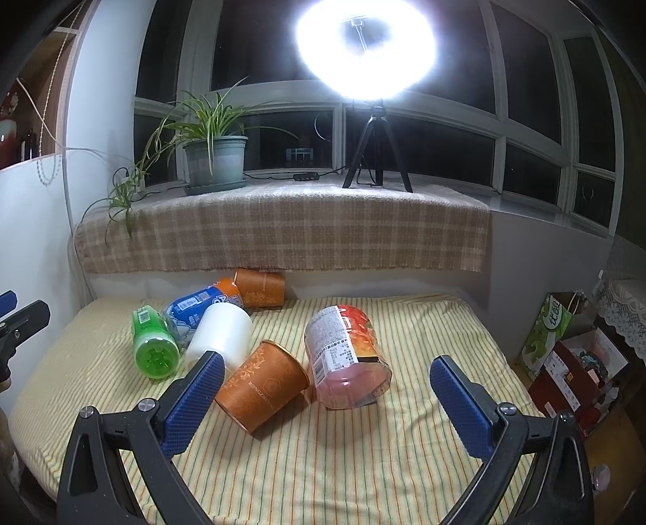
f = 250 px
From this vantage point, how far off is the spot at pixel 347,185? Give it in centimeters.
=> Maybe 43.2 centimeters.
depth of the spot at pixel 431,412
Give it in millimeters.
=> Its depth is about 235 millimeters.
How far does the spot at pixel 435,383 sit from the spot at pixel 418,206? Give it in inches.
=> I'd say 14.0 inches.
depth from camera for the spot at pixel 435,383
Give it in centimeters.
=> Depth: 9.6 centimeters.
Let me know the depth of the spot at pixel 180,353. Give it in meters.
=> Maybe 0.313 meters.
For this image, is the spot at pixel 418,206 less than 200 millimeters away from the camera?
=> no
